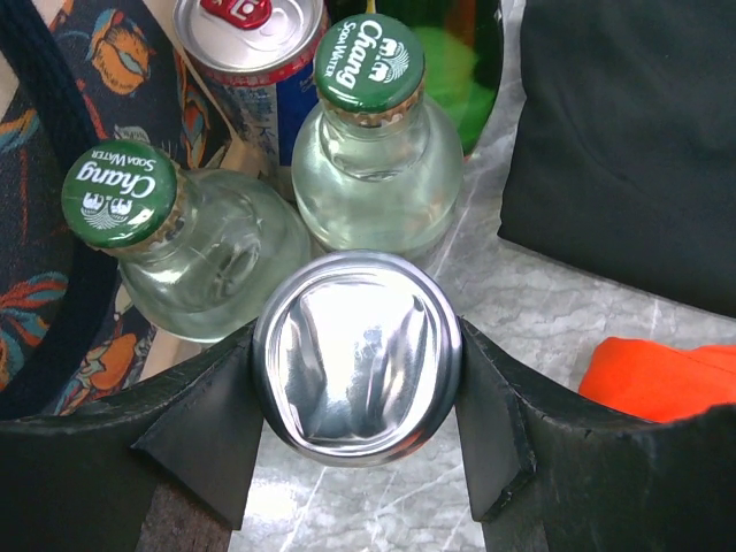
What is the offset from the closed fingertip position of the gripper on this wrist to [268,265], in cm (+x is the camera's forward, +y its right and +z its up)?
(0.4, -3.1, 2.1)

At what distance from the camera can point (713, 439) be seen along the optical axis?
37 mm

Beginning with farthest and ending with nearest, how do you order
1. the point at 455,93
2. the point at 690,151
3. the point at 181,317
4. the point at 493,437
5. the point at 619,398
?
the point at 690,151 > the point at 619,398 > the point at 455,93 > the point at 181,317 > the point at 493,437

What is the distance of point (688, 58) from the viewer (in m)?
0.257

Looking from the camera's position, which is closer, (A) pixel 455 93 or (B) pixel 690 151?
(A) pixel 455 93

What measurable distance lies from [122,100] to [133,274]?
65mm

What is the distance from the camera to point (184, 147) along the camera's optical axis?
0.660ft

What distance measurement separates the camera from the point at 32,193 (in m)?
0.132

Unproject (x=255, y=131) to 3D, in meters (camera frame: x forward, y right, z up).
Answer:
(0.188, -0.051, 0.059)

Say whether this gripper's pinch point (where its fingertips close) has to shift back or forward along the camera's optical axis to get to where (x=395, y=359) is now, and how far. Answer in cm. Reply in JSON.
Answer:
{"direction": "back", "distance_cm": 3.2}

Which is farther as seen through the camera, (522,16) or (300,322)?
(522,16)

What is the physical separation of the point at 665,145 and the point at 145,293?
0.269 metres

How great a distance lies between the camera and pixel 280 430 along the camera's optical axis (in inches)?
4.60

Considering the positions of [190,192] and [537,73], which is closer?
[190,192]

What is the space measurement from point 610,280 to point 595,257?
0.026m

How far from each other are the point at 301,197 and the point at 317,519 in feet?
0.582

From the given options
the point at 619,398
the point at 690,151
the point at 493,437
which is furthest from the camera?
the point at 690,151

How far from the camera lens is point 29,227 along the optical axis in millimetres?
135

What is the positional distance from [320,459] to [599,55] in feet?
0.905

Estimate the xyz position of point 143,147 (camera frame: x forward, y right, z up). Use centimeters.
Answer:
(10.5, -5.5, 3.0)

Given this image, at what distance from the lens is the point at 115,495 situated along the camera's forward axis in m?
0.064

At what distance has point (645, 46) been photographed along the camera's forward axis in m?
0.262

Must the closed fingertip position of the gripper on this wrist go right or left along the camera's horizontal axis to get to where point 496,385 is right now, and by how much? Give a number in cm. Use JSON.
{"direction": "right", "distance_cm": 3.0}

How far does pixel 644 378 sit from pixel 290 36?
219 millimetres

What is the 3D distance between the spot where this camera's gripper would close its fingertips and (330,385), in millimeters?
35

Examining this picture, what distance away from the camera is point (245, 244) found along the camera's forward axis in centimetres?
14.3

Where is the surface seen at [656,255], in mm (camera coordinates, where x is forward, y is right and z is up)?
(241, 150, 10)
